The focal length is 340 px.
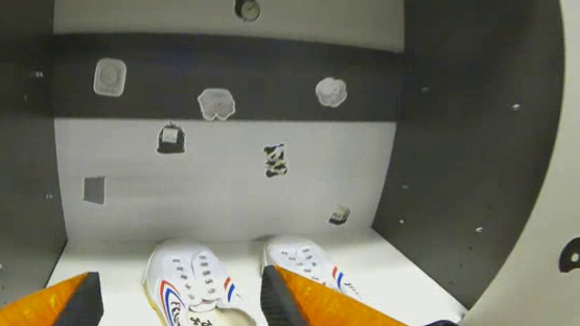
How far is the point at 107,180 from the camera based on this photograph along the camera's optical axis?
1.293 ft

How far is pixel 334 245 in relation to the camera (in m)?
0.52

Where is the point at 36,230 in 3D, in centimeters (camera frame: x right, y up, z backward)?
(-26.2, -9.5, -27.8)

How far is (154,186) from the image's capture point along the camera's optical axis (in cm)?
42.2

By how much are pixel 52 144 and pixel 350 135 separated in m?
0.42

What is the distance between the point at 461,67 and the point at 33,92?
51.3 centimetres

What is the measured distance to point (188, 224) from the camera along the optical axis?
1.523 ft

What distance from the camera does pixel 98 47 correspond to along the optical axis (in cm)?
32.5

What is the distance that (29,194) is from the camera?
0.27 meters

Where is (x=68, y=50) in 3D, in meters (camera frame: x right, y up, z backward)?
(-0.257, 0.151, -0.311)

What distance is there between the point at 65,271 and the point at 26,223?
117 millimetres

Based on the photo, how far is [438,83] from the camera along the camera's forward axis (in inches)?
16.86

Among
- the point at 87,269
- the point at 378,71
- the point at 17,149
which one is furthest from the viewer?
the point at 378,71

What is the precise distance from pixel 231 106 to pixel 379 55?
0.794 ft

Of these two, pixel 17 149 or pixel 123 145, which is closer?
pixel 17 149

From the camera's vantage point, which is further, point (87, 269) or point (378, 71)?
point (378, 71)

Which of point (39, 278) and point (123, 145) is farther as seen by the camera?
point (123, 145)

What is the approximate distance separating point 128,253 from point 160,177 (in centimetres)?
13.3

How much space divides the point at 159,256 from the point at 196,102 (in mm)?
222

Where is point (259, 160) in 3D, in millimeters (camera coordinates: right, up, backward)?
(-42, 4, -465)

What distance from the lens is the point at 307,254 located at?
41.9cm

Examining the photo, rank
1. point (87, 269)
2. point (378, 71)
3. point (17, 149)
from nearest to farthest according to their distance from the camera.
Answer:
point (17, 149)
point (87, 269)
point (378, 71)

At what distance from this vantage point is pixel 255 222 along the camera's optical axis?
0.51 m
